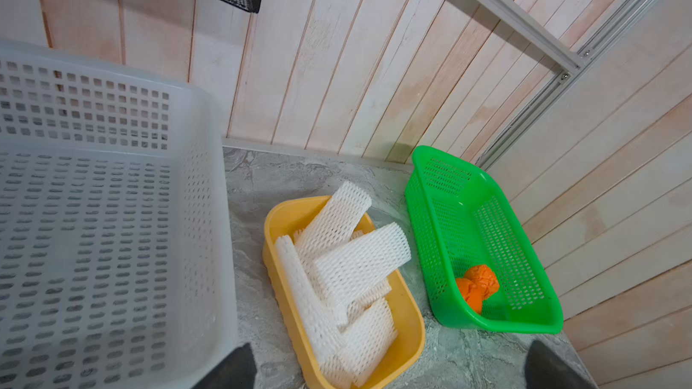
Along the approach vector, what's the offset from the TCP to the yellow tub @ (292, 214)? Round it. 28 cm
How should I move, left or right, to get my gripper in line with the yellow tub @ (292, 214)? left
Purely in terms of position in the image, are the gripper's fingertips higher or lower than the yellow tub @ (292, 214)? lower
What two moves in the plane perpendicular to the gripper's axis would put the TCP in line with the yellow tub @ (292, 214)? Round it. left: 14 cm, down: 12 cm
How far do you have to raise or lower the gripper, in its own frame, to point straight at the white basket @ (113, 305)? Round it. down: 13 cm
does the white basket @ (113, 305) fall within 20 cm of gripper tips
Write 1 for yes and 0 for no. 0
